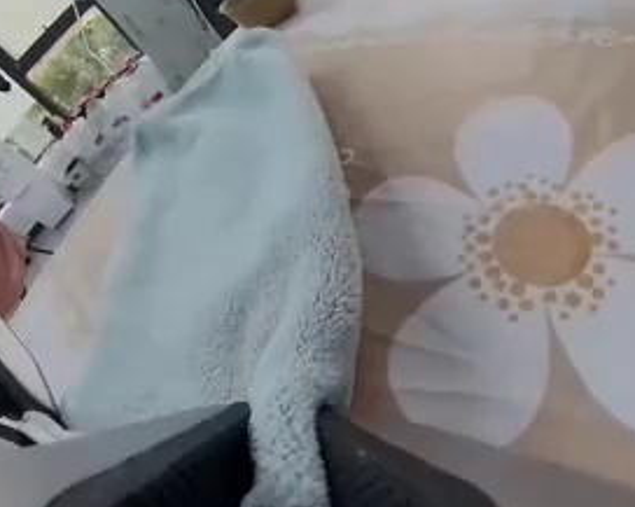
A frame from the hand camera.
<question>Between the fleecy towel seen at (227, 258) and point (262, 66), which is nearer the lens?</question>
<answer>fleecy towel seen at (227, 258)</answer>
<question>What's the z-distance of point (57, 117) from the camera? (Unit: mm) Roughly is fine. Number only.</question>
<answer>2545</answer>
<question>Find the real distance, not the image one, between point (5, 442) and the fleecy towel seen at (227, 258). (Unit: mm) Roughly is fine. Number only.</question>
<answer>148</answer>
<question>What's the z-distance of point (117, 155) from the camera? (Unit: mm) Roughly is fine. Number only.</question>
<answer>2551</answer>
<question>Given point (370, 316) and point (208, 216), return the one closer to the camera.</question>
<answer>point (370, 316)</answer>
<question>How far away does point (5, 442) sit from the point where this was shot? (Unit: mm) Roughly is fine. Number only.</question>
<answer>121</answer>
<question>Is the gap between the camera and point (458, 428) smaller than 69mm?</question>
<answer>no</answer>
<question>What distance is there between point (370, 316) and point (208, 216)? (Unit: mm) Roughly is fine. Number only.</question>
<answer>114</answer>
